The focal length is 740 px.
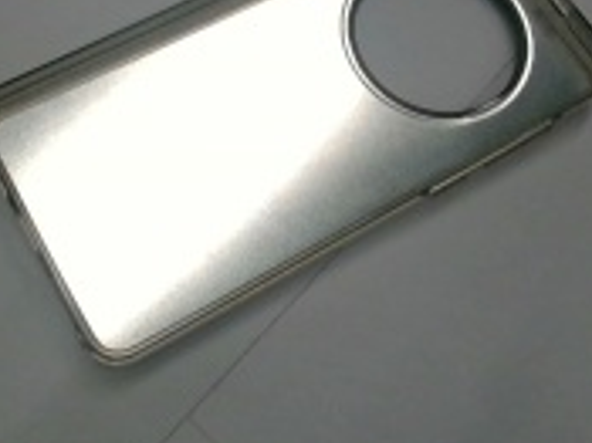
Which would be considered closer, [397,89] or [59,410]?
[59,410]

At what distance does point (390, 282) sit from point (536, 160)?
0.058m

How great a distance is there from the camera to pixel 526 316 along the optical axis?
20.1 cm

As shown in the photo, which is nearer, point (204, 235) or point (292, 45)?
point (204, 235)

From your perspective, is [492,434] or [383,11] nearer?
[492,434]

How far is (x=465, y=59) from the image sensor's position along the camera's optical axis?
22.2 centimetres

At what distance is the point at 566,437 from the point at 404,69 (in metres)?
0.107

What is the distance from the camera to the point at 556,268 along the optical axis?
0.676 ft

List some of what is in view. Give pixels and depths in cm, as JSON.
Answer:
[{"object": "case", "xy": [289, 120], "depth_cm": 20.4}]

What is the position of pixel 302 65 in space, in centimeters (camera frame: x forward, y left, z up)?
(21.0, -0.1, 4.5)

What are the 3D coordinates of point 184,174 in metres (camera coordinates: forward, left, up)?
(0.194, 0.030, 0.013)

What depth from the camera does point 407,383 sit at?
189 millimetres

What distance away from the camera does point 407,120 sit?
0.212m

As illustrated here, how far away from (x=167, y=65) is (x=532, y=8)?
0.114 m

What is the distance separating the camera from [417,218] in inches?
8.00

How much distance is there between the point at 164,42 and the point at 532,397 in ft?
0.447

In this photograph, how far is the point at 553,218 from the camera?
0.691ft

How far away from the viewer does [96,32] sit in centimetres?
20.1
